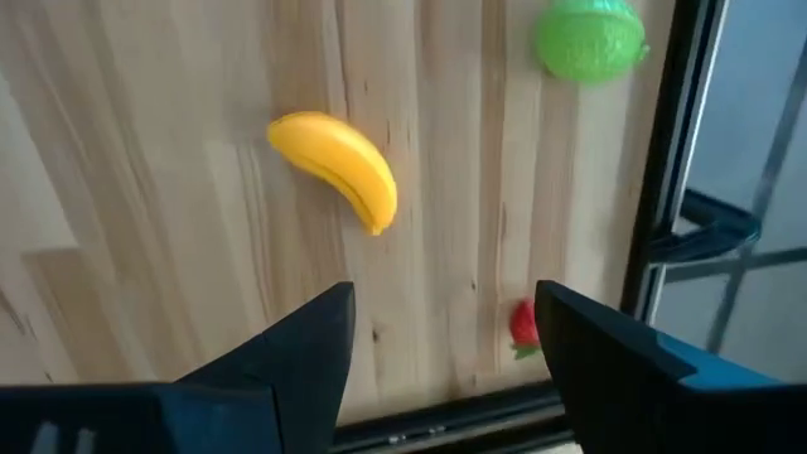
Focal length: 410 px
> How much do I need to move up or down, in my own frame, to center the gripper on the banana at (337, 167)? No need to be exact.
up 4 mm
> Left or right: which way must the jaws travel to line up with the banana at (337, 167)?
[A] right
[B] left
[B]
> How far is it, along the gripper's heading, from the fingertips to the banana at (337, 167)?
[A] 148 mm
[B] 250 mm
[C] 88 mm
[A]
